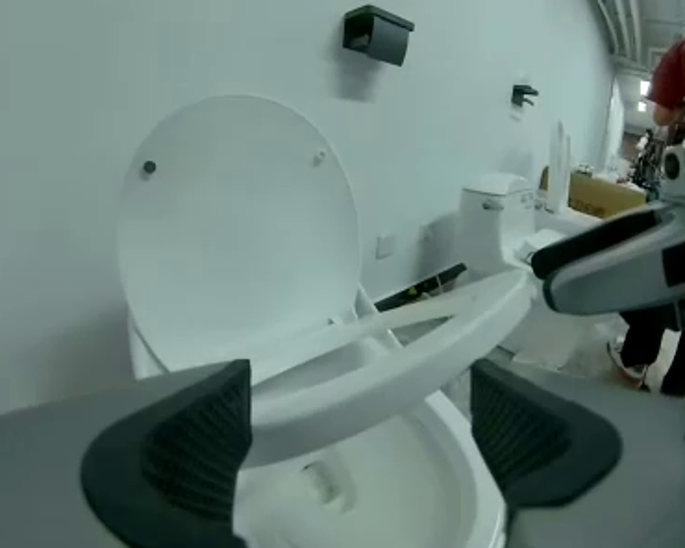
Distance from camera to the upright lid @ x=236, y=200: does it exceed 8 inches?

yep

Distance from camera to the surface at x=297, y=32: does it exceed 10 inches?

yep

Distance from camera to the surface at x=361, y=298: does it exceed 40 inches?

nope

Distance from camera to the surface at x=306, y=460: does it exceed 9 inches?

yep

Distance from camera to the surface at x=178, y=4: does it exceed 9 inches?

yep

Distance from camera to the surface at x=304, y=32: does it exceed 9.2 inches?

yep

